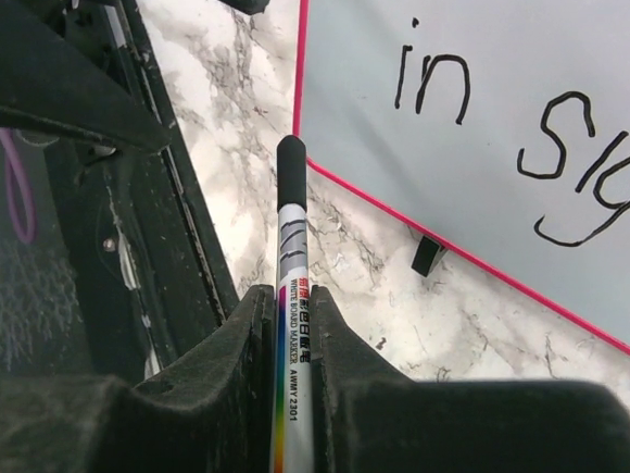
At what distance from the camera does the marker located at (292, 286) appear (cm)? About 14cm.
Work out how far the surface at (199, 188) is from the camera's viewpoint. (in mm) About 414mm.
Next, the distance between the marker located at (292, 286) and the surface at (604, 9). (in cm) About 17cm.
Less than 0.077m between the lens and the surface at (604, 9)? No.
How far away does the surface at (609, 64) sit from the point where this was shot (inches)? About 8in.
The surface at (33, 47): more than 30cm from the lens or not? No.
